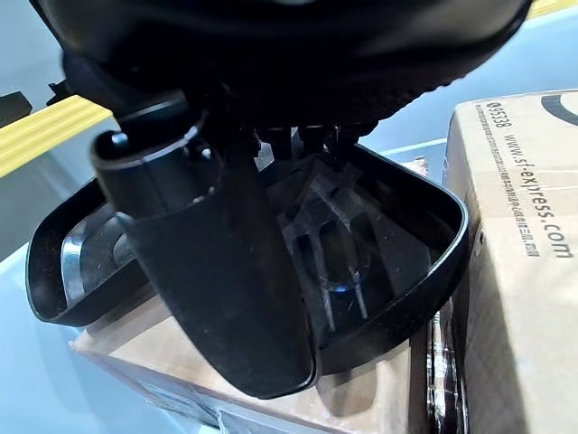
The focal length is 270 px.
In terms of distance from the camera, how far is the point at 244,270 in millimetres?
63

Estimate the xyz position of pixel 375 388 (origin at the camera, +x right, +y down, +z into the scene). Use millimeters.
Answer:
(43, 80, 134)

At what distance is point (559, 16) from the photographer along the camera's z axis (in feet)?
0.653

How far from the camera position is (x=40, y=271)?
0.256 m

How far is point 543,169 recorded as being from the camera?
5.60 inches

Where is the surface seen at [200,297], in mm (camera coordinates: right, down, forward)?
(-20, 17, 64)

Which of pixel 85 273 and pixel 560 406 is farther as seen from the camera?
pixel 85 273

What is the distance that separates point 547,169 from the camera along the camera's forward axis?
14.1cm

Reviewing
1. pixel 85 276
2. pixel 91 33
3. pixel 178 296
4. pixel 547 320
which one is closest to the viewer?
pixel 91 33

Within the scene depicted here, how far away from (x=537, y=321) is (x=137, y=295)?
0.252m

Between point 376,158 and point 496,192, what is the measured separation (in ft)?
0.217

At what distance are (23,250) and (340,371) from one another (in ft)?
1.062

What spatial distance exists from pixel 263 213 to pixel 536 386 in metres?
0.103

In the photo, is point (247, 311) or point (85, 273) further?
point (85, 273)

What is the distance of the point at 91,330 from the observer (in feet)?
0.796

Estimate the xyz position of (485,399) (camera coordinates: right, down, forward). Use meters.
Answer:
(0.078, 0.069, 0.106)

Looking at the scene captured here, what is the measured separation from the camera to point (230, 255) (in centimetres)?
6.0

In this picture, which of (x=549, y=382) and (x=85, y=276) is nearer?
(x=549, y=382)

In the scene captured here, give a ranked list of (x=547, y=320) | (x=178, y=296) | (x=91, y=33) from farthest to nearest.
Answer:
(x=547, y=320) > (x=178, y=296) > (x=91, y=33)

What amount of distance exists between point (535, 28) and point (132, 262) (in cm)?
36.0

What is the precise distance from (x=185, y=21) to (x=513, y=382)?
134 millimetres

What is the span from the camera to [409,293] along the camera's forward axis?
118 millimetres

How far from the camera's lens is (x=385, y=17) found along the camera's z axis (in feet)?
0.137
